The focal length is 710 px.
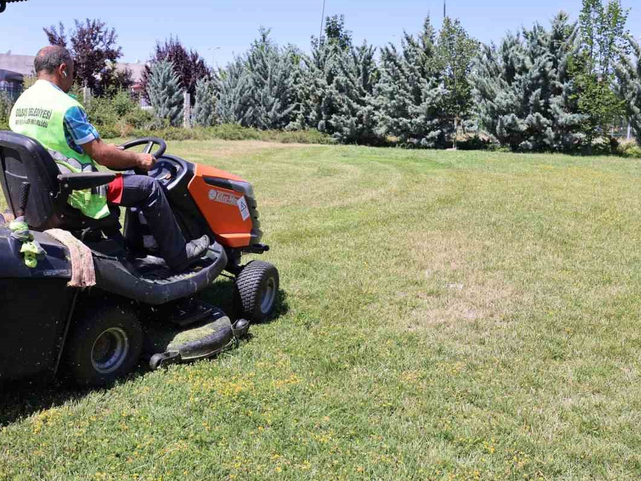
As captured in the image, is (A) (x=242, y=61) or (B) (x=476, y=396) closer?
(B) (x=476, y=396)

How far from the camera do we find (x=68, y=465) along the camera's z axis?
322 centimetres

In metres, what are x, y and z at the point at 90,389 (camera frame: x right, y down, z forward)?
(-1.31, 0.85, 3.95)

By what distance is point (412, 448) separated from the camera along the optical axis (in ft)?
12.1

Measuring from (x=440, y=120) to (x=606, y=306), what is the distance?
1826 cm

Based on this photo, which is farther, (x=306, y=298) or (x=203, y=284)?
(x=306, y=298)

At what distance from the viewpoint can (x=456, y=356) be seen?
16.8ft

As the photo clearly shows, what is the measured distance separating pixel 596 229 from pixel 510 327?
13.9ft

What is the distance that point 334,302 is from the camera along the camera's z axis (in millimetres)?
6067

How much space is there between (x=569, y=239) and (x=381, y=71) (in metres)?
16.6

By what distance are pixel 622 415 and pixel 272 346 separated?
2.21 meters

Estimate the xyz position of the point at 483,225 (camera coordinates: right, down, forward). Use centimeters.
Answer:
(214, -19, 960)

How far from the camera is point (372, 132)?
993 inches

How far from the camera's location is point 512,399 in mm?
4408

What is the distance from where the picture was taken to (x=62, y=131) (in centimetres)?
384

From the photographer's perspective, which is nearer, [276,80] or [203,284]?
[203,284]

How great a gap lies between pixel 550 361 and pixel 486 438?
1476 mm

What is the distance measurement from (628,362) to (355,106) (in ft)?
67.3

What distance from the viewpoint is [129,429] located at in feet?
11.8

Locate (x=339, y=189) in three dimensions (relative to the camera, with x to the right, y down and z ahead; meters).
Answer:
(0.32, -0.88, 12.35)

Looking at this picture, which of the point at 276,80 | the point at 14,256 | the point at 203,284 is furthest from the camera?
the point at 276,80

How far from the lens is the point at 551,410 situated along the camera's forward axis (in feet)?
14.1

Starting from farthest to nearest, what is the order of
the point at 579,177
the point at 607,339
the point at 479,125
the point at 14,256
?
1. the point at 479,125
2. the point at 579,177
3. the point at 607,339
4. the point at 14,256
